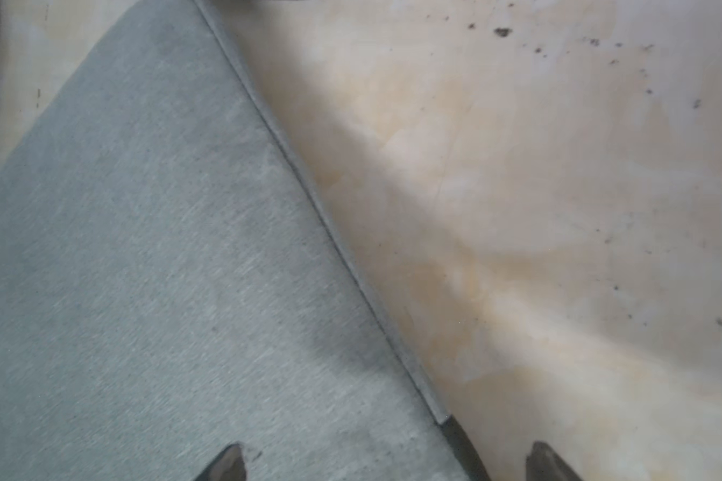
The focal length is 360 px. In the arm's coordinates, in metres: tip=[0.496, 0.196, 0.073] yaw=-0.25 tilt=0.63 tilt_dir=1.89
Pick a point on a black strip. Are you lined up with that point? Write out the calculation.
Black strip: at (469, 465)
Spot straight below the gripper: (416, 411)
Gap right in the image ≈ 0.017 m
Gap up in the image ≈ -0.013 m
Image right, in the arm's axes = (cos(yaw), sin(yaw)) = (cos(-0.25), sin(-0.25)) = (0.969, -0.247)
Image up, in the arm's axes = (-sin(yaw), cos(yaw)) = (0.247, 0.969)
Move = gap right × image right + gap up × image up = 0.017 × (0.969, -0.247) + (-0.013) × (0.247, 0.969) = (0.013, -0.017) m
Target = tip + move = (0.496, 0.196) + (0.013, -0.017) = (0.509, 0.179) m
Length of the move = √(0.013² + (-0.017)²) = 0.021 m
Lined up (within 0.02 m)? 0.021 ≥ 0.02, so no
